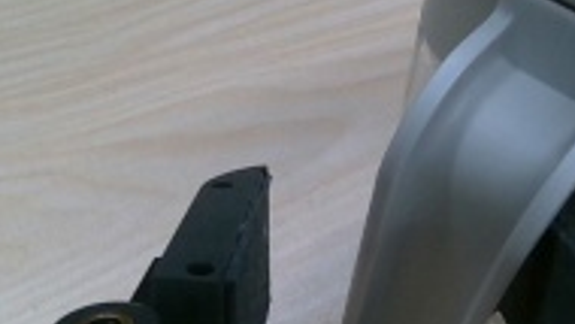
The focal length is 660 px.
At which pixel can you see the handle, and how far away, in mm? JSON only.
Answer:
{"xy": [476, 192], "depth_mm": 86}

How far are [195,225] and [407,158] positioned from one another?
0.099ft

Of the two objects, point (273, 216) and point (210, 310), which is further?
point (273, 216)

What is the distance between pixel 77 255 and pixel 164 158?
3.7 centimetres

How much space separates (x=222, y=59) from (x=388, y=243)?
0.448 feet

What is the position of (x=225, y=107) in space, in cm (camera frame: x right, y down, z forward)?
(-1.8, -1.6, 20.4)

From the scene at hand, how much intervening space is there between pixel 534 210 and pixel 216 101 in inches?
5.54

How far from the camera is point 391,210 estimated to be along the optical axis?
0.089m

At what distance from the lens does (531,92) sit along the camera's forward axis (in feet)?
0.286

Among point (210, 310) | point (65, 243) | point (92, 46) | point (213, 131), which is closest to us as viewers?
point (210, 310)

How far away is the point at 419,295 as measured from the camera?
9.8 centimetres

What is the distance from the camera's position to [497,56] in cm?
8.8

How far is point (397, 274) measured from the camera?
9.8cm

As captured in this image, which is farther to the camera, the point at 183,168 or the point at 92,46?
the point at 92,46

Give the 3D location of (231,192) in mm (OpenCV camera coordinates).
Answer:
(-8, 5, 100)

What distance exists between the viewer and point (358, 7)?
23.5cm

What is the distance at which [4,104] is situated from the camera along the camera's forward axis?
0.206 metres

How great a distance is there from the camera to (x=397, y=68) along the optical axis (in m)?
0.215
